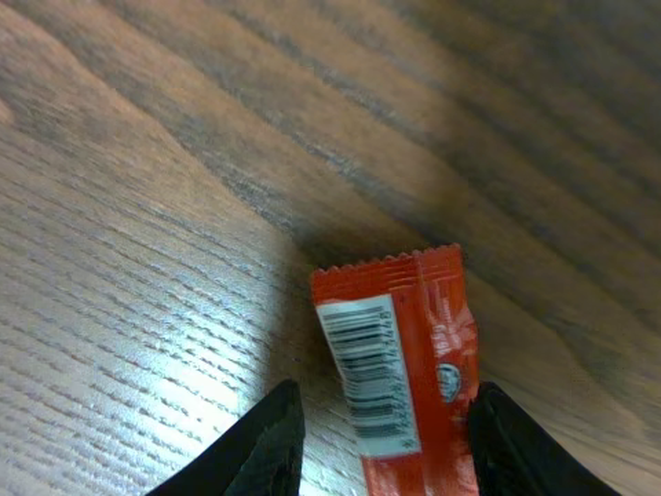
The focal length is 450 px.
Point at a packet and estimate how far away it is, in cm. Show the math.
Location: (397, 318)
Endpoints: (344, 393), (477, 367)
Apparent size = sqrt((477 - 344)^2 + (393 - 367)^2) = 136 px
True size: about 2.7 cm
Depth = focal length * true size / apparent size = 450 * 2.7 / 136 = 8.9 cm
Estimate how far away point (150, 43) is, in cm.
9.4
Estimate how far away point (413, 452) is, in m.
0.09
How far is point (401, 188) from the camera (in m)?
0.10
